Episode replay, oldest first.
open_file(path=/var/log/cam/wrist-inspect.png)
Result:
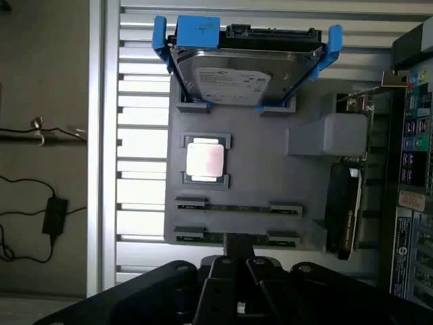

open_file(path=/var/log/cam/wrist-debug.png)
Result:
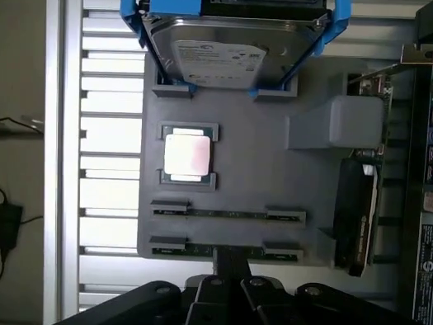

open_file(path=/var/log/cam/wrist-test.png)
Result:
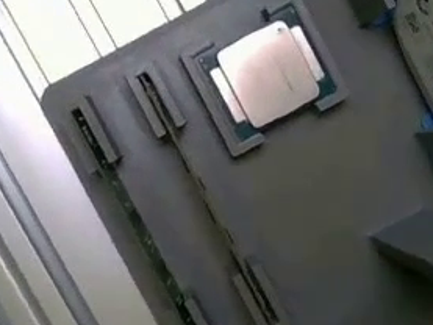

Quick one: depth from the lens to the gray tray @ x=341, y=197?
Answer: approximately 319 mm
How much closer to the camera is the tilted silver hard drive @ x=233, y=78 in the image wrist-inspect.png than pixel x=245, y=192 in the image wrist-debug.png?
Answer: 107 mm
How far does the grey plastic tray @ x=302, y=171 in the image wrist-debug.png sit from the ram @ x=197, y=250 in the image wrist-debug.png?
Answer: approximately 129 mm
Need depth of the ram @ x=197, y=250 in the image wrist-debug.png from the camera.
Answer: approximately 311 mm
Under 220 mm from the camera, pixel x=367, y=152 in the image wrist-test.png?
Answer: nope
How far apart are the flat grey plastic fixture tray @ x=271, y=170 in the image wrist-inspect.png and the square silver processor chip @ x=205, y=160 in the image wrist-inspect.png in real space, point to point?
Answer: approximately 80 mm
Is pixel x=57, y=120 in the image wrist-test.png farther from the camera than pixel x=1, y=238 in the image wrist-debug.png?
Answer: nope
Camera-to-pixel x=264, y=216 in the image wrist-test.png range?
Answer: approximately 316 mm
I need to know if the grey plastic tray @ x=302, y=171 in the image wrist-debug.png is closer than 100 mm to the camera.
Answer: nope
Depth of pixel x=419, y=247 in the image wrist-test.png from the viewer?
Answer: approximately 274 mm
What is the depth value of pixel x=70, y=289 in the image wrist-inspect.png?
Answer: approximately 1180 mm
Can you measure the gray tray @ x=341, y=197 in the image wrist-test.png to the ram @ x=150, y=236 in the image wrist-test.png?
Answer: approximately 98 mm
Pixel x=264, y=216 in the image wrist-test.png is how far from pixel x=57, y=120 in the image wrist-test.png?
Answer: approximately 116 mm
